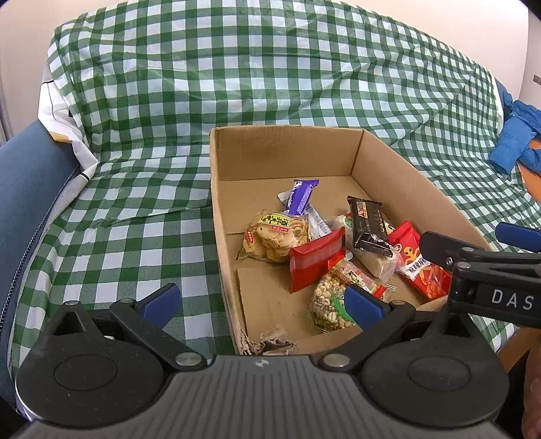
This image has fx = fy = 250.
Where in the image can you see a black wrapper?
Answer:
column 369, row 224
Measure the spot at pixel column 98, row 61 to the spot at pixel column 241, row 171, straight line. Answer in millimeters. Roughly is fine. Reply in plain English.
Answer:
I get 437 mm.
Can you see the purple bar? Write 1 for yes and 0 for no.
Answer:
1
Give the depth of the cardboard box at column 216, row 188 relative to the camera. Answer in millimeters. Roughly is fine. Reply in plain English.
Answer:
It's about 244 mm away.
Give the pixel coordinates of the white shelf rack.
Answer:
There isn't a white shelf rack in this view.
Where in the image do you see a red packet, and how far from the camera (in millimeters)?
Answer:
column 316, row 258, 265 mm
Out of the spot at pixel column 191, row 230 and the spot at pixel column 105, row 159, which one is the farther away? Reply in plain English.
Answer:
The spot at pixel column 105, row 159 is deeper.
